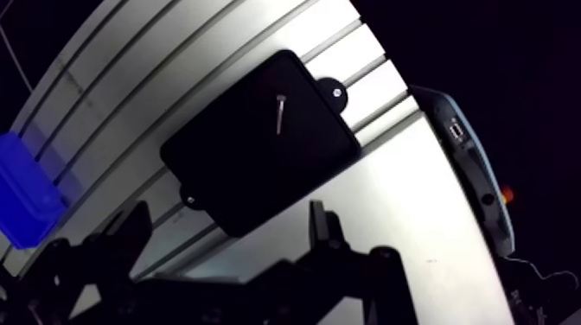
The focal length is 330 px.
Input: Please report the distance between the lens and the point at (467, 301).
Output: about 46.2 cm
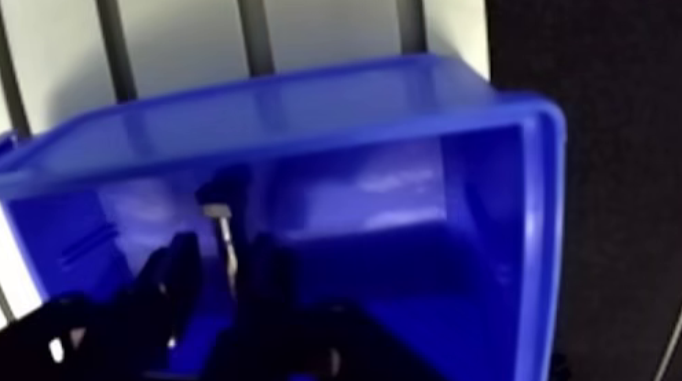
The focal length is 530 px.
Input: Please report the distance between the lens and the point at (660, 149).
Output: about 115.1 cm
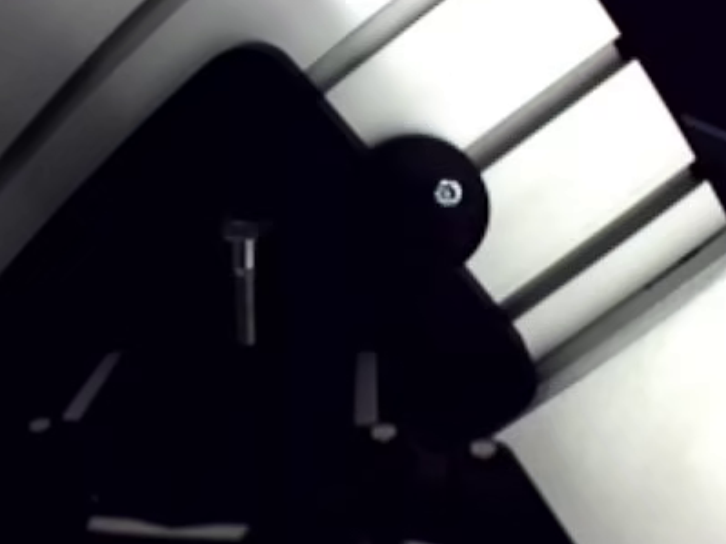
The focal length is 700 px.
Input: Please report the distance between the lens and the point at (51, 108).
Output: about 21.3 cm
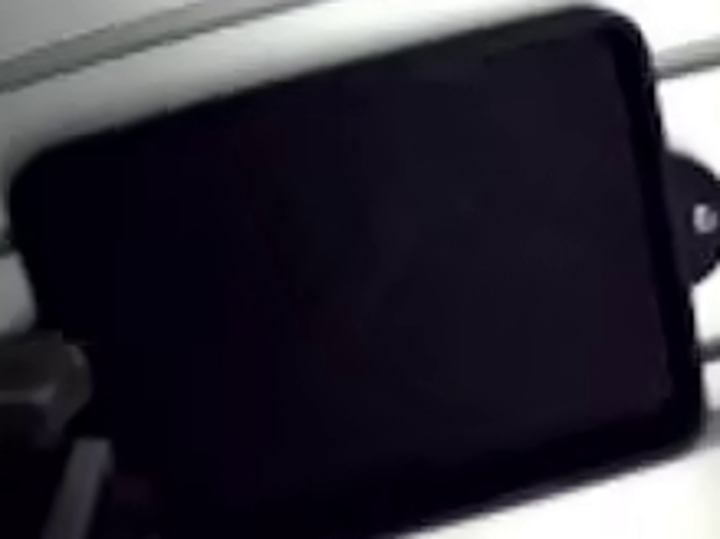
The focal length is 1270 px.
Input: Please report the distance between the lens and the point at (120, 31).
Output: about 37.8 cm
